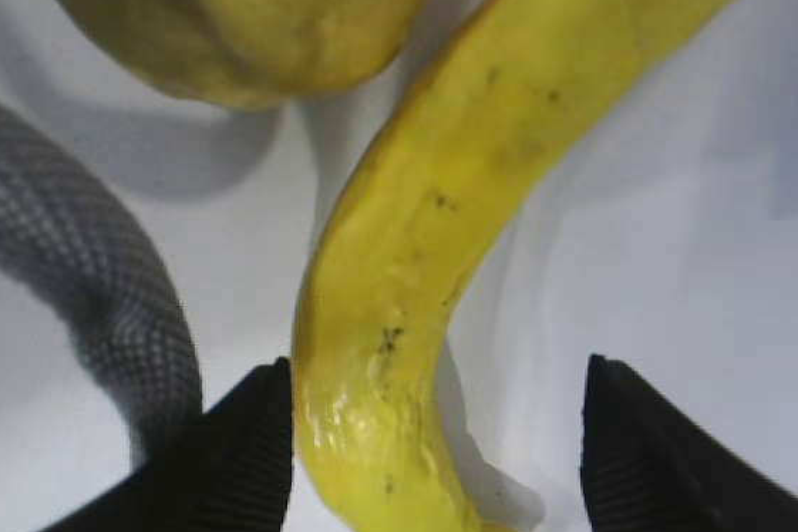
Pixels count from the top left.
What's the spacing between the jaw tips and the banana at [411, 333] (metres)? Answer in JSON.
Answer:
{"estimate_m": 0.033}
